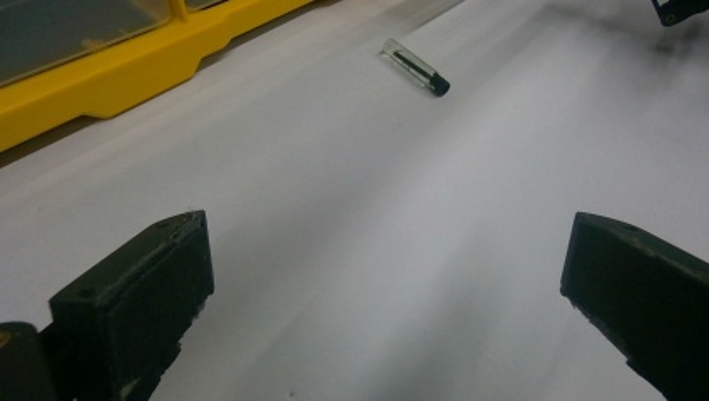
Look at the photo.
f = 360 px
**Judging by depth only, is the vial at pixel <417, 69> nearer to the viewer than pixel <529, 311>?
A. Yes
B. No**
B.

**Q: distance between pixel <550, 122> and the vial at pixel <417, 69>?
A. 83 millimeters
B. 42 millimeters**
A.

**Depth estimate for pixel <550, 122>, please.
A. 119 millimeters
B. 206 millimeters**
B.

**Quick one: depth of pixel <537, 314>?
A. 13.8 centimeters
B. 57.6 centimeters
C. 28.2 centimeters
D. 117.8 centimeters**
A.

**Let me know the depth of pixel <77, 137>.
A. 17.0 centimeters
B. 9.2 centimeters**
A.

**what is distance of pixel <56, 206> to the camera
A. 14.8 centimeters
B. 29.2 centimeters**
A.

